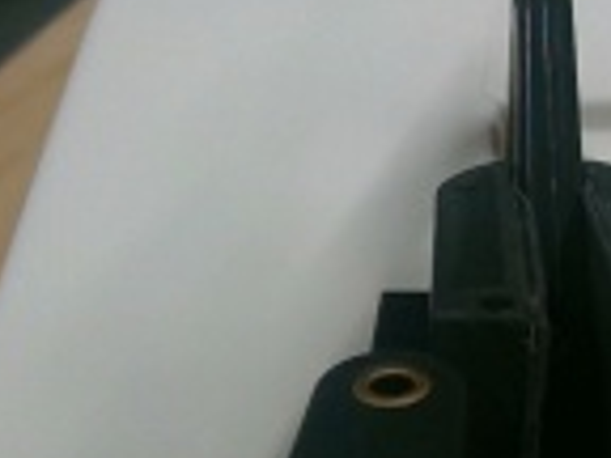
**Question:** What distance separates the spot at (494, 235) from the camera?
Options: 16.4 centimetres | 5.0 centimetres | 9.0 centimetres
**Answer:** 9.0 centimetres

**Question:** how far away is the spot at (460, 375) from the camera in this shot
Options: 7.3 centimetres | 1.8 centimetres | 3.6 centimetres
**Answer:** 7.3 centimetres

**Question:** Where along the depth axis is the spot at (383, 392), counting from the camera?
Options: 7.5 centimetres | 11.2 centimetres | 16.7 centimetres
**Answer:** 7.5 centimetres

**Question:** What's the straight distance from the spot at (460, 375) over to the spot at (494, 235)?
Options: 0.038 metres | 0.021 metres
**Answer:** 0.021 metres

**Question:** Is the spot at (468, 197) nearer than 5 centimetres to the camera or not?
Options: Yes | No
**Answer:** No

